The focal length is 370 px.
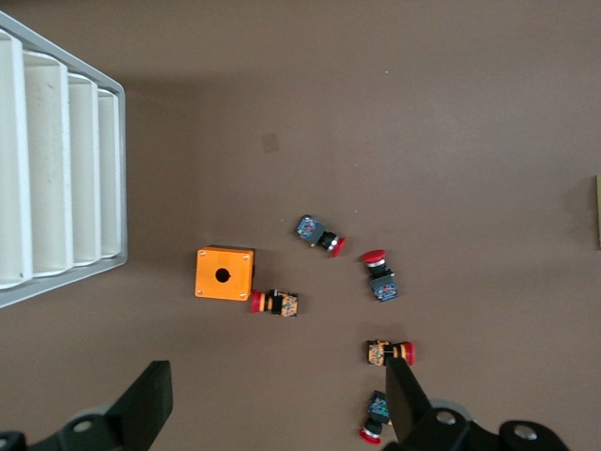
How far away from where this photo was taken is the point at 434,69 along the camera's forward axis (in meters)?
0.572

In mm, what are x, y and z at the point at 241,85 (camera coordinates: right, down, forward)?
(-98, -229, 575)

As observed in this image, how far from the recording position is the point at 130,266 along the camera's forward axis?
1.969 feet

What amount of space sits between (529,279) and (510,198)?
0.139 metres

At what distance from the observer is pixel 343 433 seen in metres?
0.624

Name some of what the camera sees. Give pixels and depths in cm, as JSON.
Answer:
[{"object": "red-capped buttons", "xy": [377, 409], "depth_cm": 59.6}]

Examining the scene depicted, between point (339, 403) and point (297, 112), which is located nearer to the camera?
point (297, 112)

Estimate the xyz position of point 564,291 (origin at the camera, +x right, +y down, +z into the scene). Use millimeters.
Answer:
(437, 104, 603)

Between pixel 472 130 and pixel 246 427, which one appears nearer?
pixel 472 130

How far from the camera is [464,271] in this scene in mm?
600

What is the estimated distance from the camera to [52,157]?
0.429 m

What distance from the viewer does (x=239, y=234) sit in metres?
0.595

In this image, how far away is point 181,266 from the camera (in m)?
0.600

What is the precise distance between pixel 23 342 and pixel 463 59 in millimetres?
862

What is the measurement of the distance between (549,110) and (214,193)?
1.819ft

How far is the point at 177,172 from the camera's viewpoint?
23.11 inches

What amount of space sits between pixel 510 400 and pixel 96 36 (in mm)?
909
